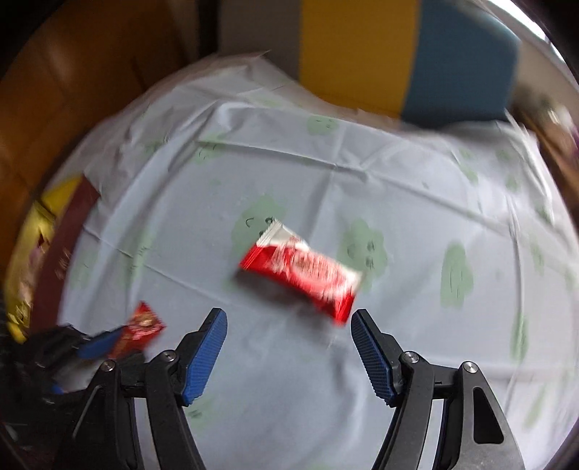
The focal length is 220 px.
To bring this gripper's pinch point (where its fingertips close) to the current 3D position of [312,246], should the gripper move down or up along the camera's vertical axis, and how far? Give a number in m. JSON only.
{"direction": "up", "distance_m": 0.042}

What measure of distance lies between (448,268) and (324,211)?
131mm

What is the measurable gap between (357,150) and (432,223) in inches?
4.67

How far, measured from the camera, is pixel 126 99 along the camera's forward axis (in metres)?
0.70

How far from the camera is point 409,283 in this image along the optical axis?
0.544ft

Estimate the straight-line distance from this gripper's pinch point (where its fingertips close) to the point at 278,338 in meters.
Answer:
0.04

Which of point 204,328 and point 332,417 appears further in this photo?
point 332,417

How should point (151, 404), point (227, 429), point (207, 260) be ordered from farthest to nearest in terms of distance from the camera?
1. point (207, 260)
2. point (227, 429)
3. point (151, 404)

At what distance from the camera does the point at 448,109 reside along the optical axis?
0.46m

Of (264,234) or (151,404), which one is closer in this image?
(151,404)

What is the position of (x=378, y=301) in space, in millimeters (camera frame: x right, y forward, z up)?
(71, 162, -38)

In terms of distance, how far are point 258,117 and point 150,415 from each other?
333 mm

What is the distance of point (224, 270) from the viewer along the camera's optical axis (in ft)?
0.59

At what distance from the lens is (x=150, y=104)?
333 mm

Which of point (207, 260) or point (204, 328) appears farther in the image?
point (207, 260)

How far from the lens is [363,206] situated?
0.652 ft

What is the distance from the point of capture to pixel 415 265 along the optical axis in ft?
0.56

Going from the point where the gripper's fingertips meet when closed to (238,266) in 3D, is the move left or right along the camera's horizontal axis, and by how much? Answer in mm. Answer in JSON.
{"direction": "left", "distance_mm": 42}

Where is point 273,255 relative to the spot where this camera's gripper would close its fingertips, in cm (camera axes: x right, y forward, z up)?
(-1.2, 4.1, 3.5)

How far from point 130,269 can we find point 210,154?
0.16 meters

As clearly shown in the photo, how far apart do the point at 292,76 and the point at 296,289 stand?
0.81 meters

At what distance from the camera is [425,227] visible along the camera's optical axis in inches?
7.33

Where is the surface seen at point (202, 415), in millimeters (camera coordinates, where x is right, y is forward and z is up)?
(-66, 129, -126)

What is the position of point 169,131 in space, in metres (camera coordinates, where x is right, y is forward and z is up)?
(-0.191, 0.285, 0.196)

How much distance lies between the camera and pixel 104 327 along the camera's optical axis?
15.8cm

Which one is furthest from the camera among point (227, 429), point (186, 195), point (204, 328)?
point (186, 195)

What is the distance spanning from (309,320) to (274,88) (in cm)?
62.0
